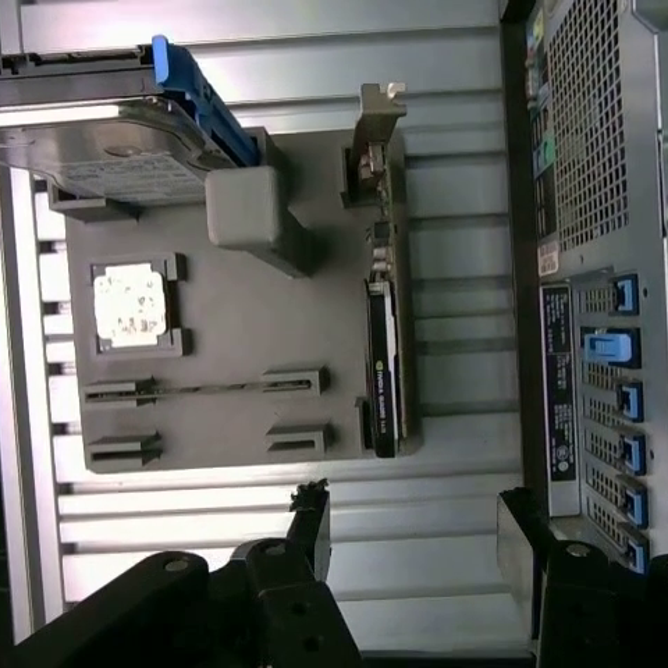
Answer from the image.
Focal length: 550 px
Q: I'd like to know the width of the processor chip near (130, 291).
A: ~4.4 cm
Q: Camera-to-processor chip near (130, 291) range?
A: ~33.4 cm
